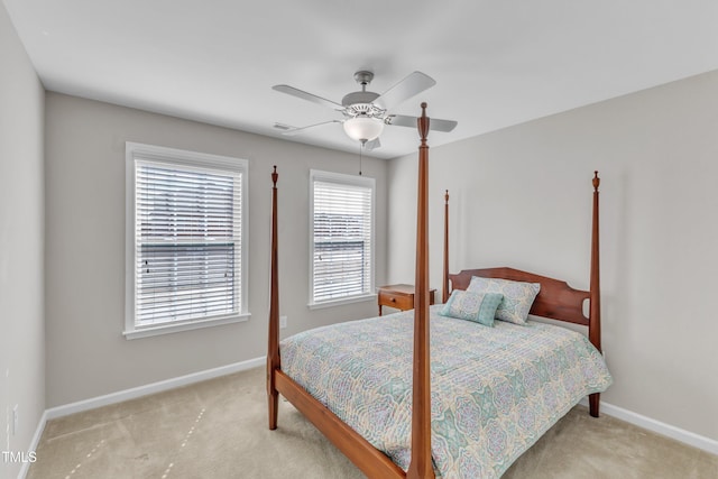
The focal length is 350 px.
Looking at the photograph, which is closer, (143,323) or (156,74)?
(156,74)

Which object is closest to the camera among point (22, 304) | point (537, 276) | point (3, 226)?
point (3, 226)

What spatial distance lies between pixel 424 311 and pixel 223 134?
2.89 m

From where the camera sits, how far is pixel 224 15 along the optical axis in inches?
67.0

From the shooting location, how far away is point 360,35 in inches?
72.5

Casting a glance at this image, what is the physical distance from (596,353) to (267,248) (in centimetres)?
304

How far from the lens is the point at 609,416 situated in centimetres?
269

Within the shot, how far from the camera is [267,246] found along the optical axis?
12.0 feet

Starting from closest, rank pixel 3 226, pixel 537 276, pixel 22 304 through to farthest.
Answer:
pixel 3 226 < pixel 22 304 < pixel 537 276

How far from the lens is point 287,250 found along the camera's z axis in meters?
3.86

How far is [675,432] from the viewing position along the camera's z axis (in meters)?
2.40

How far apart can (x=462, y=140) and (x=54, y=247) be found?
3833 millimetres

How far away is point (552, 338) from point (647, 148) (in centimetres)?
156

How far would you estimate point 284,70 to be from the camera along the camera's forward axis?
2.25 m

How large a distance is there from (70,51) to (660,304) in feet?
13.8

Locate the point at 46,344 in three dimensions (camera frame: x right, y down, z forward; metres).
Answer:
(-2.33, 0.79, 2.58)

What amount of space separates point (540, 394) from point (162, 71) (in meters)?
3.12

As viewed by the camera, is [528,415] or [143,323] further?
[143,323]

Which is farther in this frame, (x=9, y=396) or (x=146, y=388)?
(x=146, y=388)

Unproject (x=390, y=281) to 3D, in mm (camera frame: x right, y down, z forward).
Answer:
(442, 574, 4777)

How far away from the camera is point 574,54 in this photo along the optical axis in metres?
2.03

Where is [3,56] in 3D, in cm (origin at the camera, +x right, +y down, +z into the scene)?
(-170, -88, 166)

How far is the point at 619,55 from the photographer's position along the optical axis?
205 cm
